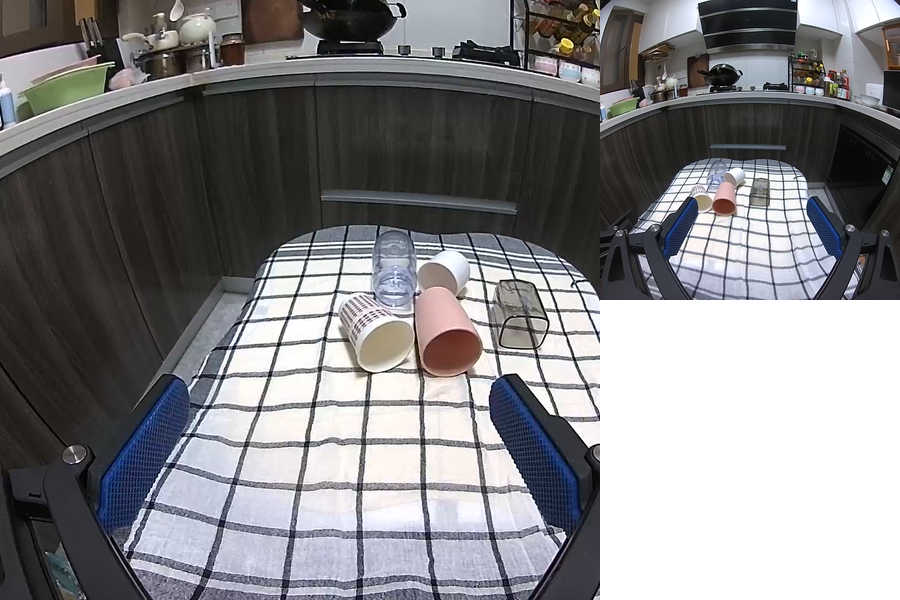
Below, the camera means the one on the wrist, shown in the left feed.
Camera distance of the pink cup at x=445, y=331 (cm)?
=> About 38.8 centimeters.
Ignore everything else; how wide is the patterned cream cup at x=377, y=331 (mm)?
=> About 67 millimeters.
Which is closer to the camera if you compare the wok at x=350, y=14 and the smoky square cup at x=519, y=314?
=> The smoky square cup.
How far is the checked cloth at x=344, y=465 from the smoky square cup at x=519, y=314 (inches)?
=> About 11.3 inches.
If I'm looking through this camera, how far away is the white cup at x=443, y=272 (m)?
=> About 0.512 meters.
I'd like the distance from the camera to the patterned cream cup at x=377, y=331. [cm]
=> About 41.0 centimeters.
